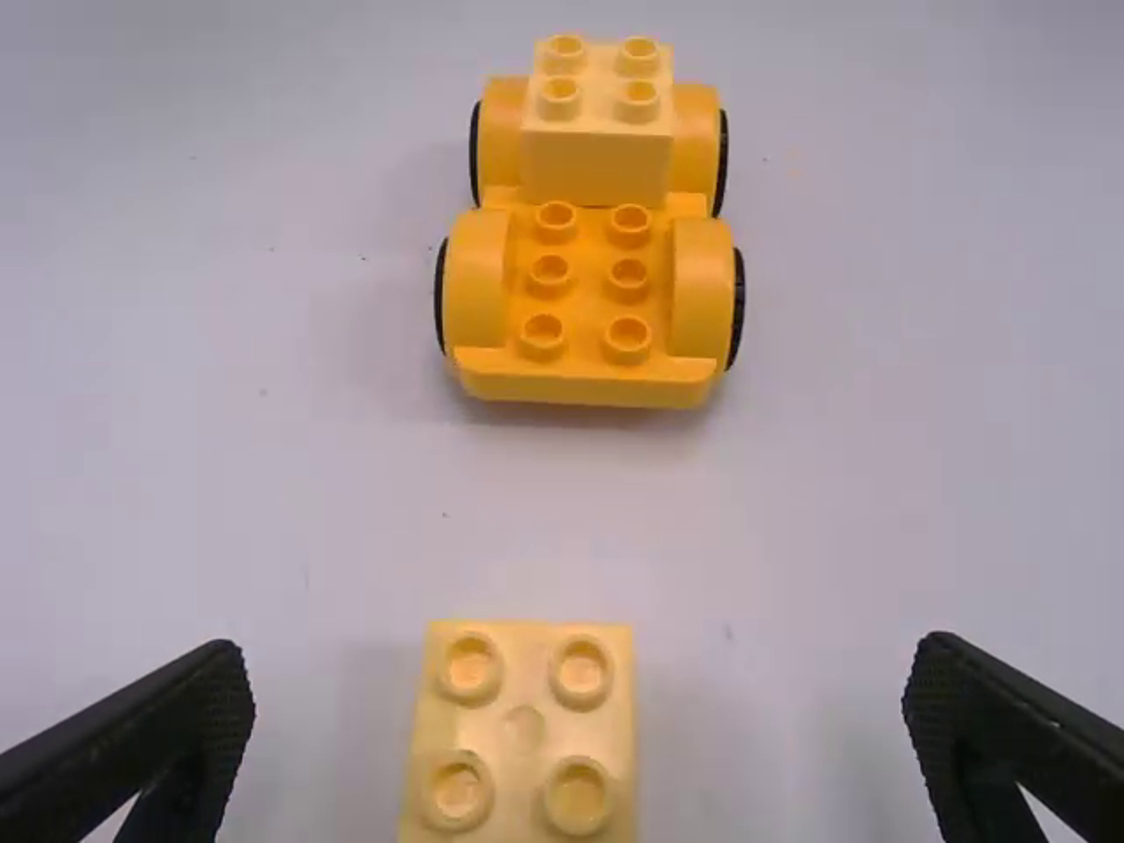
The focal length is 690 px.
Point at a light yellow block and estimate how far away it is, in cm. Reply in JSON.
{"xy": [599, 106], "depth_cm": 14.4}
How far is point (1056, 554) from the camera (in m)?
0.132
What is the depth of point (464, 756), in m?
0.090
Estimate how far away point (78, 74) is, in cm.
21.6
